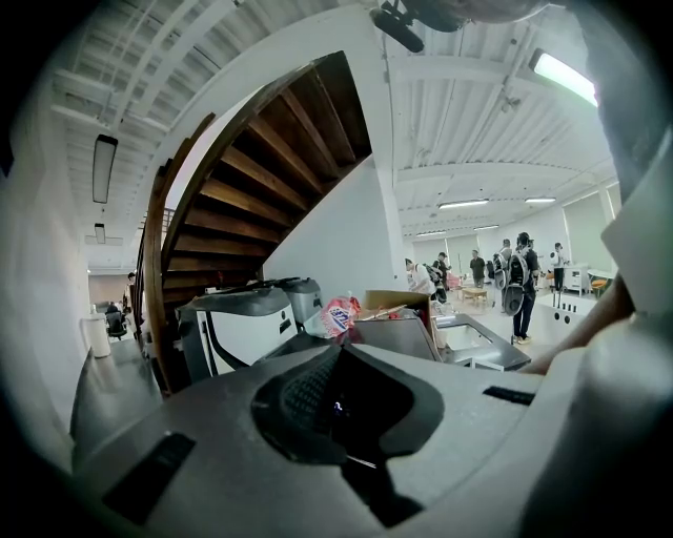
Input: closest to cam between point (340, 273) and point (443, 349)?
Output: Point (443, 349).
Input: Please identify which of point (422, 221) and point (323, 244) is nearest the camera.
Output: Point (323, 244).
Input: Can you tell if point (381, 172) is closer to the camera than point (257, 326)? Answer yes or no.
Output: No.
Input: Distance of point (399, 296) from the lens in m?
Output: About 1.27 m.
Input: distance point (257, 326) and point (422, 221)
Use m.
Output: About 4.62 m.
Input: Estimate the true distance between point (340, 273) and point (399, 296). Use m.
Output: About 0.77 m.
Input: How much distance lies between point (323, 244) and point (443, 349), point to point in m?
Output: About 1.55 m.
